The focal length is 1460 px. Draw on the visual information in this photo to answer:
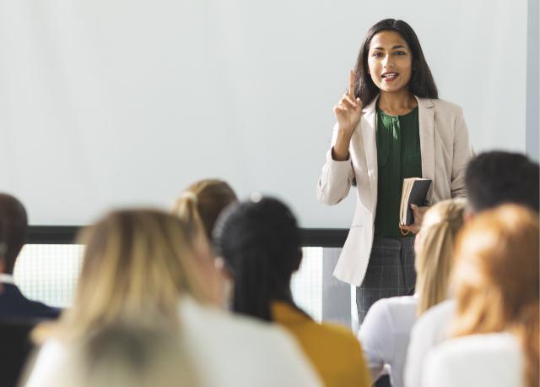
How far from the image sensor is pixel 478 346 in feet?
7.71

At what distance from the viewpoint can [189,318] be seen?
2116 mm

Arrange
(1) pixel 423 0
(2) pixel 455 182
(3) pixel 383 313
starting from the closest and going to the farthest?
(3) pixel 383 313 → (2) pixel 455 182 → (1) pixel 423 0

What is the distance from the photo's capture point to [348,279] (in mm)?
5524

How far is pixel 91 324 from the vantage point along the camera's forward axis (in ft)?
6.69

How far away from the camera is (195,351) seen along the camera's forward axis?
206 cm

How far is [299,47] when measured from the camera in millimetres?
7236

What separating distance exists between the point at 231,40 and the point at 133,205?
4.97 meters

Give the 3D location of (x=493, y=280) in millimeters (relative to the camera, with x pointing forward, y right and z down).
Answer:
(2444, 374, 145)

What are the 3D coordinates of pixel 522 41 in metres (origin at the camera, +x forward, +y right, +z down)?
(7.21, 1.25, -0.75)

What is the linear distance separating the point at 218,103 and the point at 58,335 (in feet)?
17.1

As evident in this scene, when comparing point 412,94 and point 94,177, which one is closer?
point 412,94

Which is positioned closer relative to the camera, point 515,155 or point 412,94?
point 515,155

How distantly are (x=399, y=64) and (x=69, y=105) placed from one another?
7.70 ft

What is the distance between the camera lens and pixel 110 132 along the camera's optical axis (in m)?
7.31

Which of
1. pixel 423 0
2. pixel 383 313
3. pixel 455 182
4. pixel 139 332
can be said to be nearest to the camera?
pixel 139 332

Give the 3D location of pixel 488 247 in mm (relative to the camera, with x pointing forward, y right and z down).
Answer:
(2412, 362, 89)

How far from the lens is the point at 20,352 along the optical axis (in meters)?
3.00

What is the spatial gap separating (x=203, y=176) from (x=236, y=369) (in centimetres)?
515

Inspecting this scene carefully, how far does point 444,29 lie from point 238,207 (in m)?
4.33

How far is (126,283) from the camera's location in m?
2.12

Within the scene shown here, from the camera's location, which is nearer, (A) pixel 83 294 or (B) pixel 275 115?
(A) pixel 83 294

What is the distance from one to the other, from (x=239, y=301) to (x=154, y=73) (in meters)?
4.49
